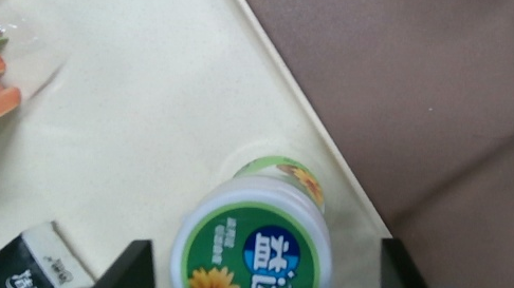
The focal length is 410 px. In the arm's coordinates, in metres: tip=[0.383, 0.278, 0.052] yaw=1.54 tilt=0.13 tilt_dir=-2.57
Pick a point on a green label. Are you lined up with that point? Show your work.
Green label: at (251, 260)
Going straight down, the gripper lands at: (271, 244)
Error right in the picture ≈ -0.003 m
Error up in the picture ≈ 0.003 m
Picture right, in the arm's axes = (cos(yaw), sin(yaw)) = (cos(1.54), sin(1.54)) = (0.031, 1.000)
Picture up, in the arm's axes = (-sin(yaw), cos(yaw)) = (-1.000, 0.031)
Move = error right × picture right + error up × picture up = -0.003 × (0.031, 1.000) + 0.003 × (-1.000, 0.031) = (-0.003, -0.003) m
Target = tip + move = (0.383, 0.278) + (-0.003, -0.003) = (0.380, 0.275) m
Length of the move = √((-0.003)² + (-0.003)²) = 0.004 m
Lined up (within 0.02 m)? 0.004 < 0.02, so yes
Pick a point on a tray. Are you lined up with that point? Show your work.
Tray: at (149, 73)
Going straight down, the gripper lands at: (271, 244)
Error right in the picture ≈ -0.072 m
Error up in the picture ≈ 0.070 m
Picture right, in the arm's axes = (cos(yaw), sin(yaw)) = (cos(1.54), sin(1.54)) = (0.031, 1.000)
Picture up, in the arm's axes = (-sin(yaw), cos(yaw)) = (-1.000, 0.031)
Move = error right × picture right + error up × picture up = -0.072 × (0.031, 1.000) + 0.070 × (-1.000, 0.031) = (-0.072, -0.070) m
Target = tip + move = (0.383, 0.278) + (-0.072, -0.070) = (0.311, 0.208) m
Length of the move = √((-0.072)² + (-0.070)²) = 0.100 m
Lined up (within 0.02 m)? 0.100 ≥ 0.02, so no
